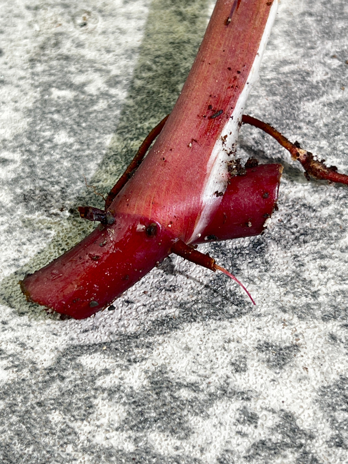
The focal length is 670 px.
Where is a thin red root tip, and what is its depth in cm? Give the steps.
Pixel: (235, 280)
Opposite edges: (215, 264), (255, 303)
Apparent size = √((255 − 215)² + (303 − 264)²) = 56 px
Actual size ≈ 1.1 cm
Depth = focal length × actual size ÷ apparent size = 670 × 1.1 ÷ 56 = 13.2 cm
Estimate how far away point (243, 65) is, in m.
0.13
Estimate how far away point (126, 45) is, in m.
0.17
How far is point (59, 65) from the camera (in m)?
0.17
